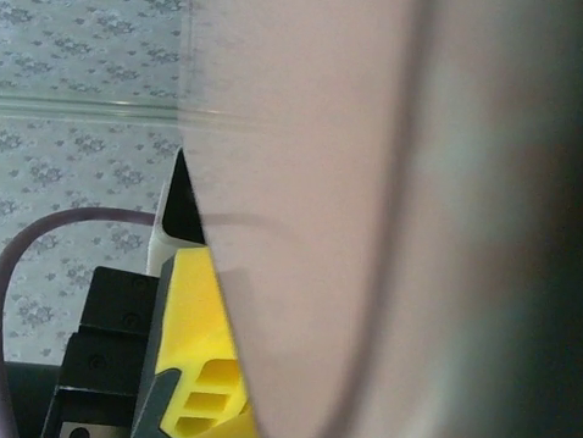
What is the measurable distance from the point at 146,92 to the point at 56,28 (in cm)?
18.5

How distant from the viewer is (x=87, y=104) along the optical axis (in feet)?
2.777

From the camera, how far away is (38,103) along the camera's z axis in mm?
828

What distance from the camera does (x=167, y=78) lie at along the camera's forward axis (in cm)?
81.4

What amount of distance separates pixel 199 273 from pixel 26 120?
2.781 ft

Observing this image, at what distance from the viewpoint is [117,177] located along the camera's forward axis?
83.9cm

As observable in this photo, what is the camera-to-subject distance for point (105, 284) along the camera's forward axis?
175 mm

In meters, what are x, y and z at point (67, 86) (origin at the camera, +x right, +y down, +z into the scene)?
(-0.375, -0.223, 0.818)

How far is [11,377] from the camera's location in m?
0.214

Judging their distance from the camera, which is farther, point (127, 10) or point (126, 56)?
point (126, 56)

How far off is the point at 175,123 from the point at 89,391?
78.3cm

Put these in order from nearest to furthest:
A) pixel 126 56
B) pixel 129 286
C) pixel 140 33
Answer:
pixel 129 286, pixel 140 33, pixel 126 56

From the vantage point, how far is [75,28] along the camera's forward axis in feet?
2.266

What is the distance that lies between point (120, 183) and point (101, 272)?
702 mm

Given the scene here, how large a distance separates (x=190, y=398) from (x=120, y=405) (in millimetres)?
55

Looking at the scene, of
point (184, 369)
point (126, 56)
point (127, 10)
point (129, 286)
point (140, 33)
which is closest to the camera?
point (184, 369)

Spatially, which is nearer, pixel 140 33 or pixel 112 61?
pixel 140 33

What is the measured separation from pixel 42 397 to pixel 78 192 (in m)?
0.666

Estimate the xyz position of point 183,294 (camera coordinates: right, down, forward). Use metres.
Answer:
(-0.027, 0.019, 0.121)

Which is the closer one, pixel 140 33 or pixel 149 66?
pixel 140 33

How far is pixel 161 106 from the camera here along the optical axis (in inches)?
34.43

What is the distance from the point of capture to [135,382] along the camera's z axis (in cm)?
16.4

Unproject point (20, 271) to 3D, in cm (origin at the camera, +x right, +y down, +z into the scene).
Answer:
(-42.3, 8.2, 75.6)
